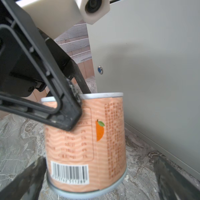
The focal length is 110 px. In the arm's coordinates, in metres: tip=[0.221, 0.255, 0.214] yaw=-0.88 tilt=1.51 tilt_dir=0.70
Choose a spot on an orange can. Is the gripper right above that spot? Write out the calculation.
Orange can: at (85, 141)
Going straight down, the gripper lands at: (98, 161)
Gap right in the image ~ -0.004 m
Gap up in the image ~ -0.007 m (measured parallel to the ground, though from here the point appears above the landing spot)
Image right, in the arm's axes = (cos(yaw), sin(yaw)) = (cos(-0.88), sin(-0.88)) = (0.637, -0.771)
Image up, in the arm's axes = (-sin(yaw), cos(yaw)) = (0.771, 0.637)
Move = gap right * image right + gap up * image up = -0.004 * (0.637, -0.771) + (-0.007) * (0.771, 0.637) = (-0.008, -0.001) m
New position = tip + move = (0.221, 0.255) + (-0.008, -0.001) = (0.213, 0.254) m
Distance to move = sqrt((-0.008)**2 + (-0.001)**2) = 0.008 m
Lined up (within 0.02 m)? 0.008 < 0.02, so yes
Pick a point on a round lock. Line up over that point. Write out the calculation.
Round lock: at (99, 70)
Going straight down, the gripper lands at: (98, 161)
Gap right in the image ~ 0.002 m
Gap up in the image ~ 0.306 m
Image right, in the arm's axes = (cos(yaw), sin(yaw)) = (cos(-0.88), sin(-0.88)) = (0.637, -0.771)
Image up, in the arm's axes = (-sin(yaw), cos(yaw)) = (0.771, 0.637)
Move = gap right * image right + gap up * image up = 0.002 * (0.637, -0.771) + 0.306 * (0.771, 0.637) = (0.237, 0.193) m
New position = tip + move = (0.221, 0.255) + (0.237, 0.193) = (0.458, 0.448) m
Distance to move = sqrt(0.237**2 + 0.193**2) = 0.306 m
Lined up to begin with (within 0.02 m)? 0.306 >= 0.02, so no
